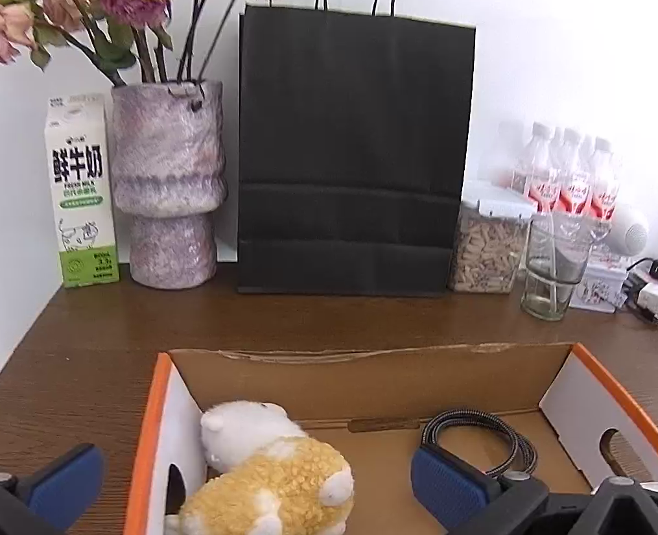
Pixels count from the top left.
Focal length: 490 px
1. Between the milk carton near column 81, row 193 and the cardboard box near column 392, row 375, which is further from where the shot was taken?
milk carton
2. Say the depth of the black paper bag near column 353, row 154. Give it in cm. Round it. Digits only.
52
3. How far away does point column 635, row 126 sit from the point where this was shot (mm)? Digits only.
652
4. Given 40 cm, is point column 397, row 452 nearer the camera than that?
Yes
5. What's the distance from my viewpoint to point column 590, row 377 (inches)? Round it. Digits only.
13
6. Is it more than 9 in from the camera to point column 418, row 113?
Yes
